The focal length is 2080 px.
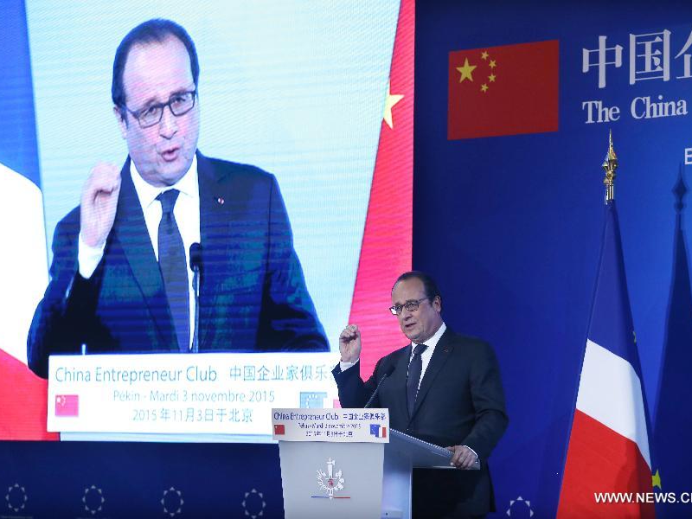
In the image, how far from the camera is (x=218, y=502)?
11740 mm

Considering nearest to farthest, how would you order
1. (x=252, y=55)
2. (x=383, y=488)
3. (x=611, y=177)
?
(x=383, y=488)
(x=611, y=177)
(x=252, y=55)

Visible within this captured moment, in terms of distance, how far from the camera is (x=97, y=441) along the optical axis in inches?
480

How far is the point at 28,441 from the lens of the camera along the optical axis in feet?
41.3

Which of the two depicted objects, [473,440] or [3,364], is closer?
[473,440]

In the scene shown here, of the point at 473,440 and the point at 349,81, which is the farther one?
the point at 349,81

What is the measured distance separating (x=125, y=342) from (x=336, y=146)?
175 centimetres

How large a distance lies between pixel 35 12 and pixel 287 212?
7.73 feet

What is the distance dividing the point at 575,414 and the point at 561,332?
1.12 meters

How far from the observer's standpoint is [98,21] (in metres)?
12.3

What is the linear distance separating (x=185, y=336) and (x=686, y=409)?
3.02 meters

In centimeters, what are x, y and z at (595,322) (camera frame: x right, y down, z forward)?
(116, 29, 965)

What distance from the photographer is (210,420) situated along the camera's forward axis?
11.3 metres

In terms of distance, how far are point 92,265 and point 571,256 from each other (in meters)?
3.03

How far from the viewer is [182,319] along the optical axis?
38.3 feet

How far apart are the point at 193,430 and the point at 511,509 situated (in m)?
1.84

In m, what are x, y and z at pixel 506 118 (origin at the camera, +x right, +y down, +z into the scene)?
(0.85, -0.75, 11.05)

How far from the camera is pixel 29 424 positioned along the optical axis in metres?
12.1

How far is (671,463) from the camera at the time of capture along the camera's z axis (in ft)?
32.9

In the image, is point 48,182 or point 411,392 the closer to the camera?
point 411,392

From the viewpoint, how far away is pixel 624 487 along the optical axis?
943cm

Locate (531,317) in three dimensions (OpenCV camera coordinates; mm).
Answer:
(966, 299, 10808)

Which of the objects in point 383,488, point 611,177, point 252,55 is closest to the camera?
point 383,488
